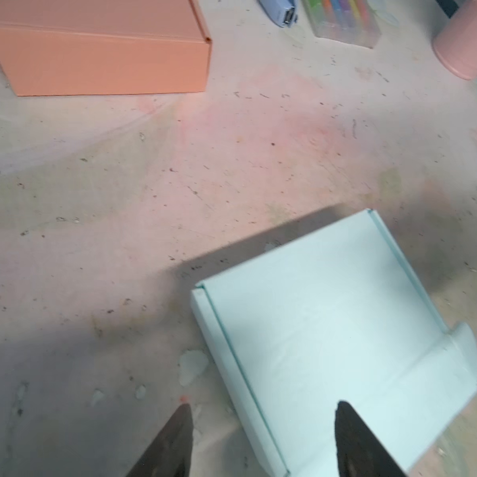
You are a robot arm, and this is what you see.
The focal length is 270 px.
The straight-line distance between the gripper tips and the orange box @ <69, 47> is 25.6 centimetres.
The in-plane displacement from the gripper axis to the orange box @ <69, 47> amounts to 13.4 centimetres left and 13.0 centimetres up.
